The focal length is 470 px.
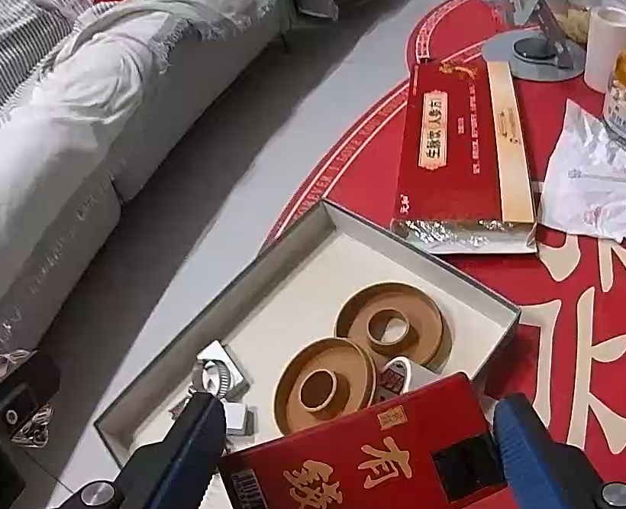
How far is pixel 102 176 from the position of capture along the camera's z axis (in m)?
0.93

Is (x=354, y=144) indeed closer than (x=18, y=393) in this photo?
No

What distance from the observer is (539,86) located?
0.51 metres

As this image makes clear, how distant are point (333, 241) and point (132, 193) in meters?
0.79

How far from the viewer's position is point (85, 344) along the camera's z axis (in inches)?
39.93

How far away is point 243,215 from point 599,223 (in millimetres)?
878

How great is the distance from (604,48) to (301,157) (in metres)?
0.86

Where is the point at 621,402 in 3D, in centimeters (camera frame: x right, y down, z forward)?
(22.1, 10.6, 27.4)

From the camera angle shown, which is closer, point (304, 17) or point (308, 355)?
point (308, 355)

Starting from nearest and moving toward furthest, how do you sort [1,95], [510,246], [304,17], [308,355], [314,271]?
[308,355] → [510,246] → [314,271] → [1,95] → [304,17]

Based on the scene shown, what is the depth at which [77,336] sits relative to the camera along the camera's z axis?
3.393 ft

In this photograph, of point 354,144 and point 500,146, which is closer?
point 500,146

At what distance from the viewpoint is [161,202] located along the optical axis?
1236 mm

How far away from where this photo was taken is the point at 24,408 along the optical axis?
0.14 meters

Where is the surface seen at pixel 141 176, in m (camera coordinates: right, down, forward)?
(-0.414, -0.189, 1.071)

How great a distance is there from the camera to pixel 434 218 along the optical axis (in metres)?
0.39

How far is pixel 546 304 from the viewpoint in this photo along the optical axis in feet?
1.12

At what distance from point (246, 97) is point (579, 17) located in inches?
43.74

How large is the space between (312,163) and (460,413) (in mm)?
1125

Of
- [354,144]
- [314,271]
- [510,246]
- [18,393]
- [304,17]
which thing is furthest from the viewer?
[304,17]

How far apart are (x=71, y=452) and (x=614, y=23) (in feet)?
3.90

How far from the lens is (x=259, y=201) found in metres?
1.15

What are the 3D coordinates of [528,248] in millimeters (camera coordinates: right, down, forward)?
(181, -6, 367)
